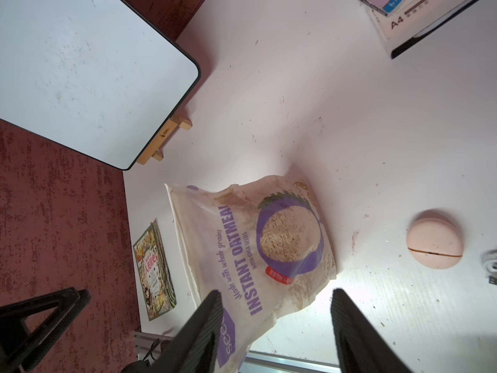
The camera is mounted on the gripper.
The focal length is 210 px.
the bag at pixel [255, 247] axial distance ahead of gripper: 9 centimetres
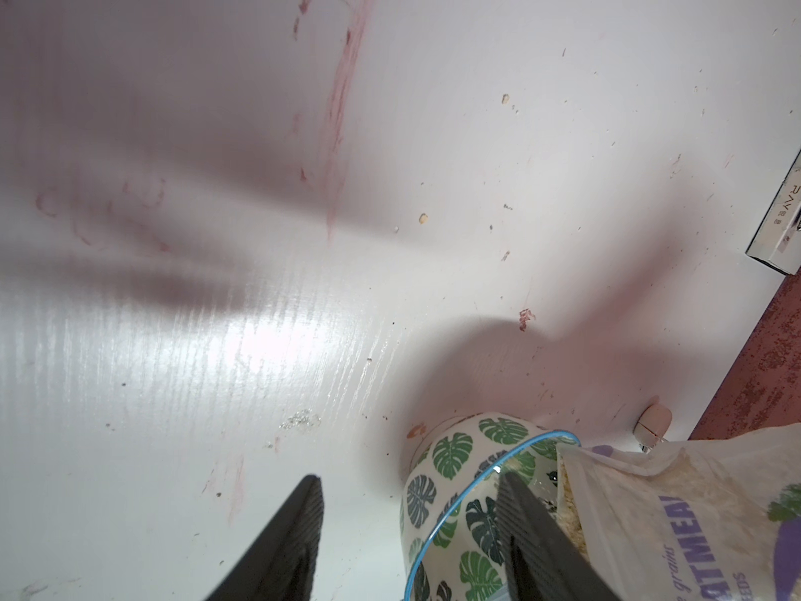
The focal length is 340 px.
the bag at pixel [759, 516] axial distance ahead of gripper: 3 centimetres
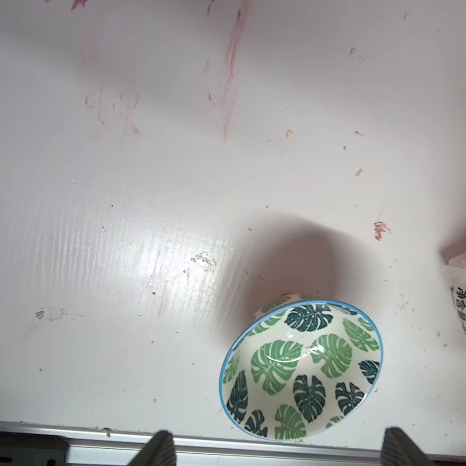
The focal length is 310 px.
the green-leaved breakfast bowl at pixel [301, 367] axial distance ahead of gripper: 14 centimetres
